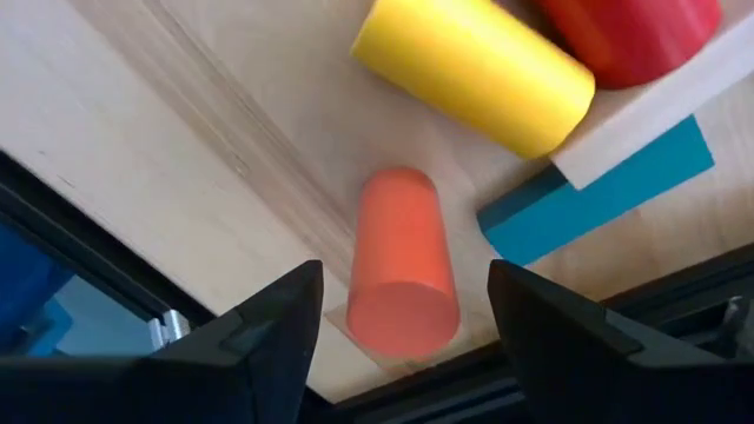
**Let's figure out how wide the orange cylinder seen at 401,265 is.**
~2.6 cm.

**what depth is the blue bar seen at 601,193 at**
~12.1 cm.

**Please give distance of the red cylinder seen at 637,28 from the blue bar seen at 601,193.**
~5.2 cm.

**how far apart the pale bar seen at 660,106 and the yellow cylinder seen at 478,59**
~4.7 cm.

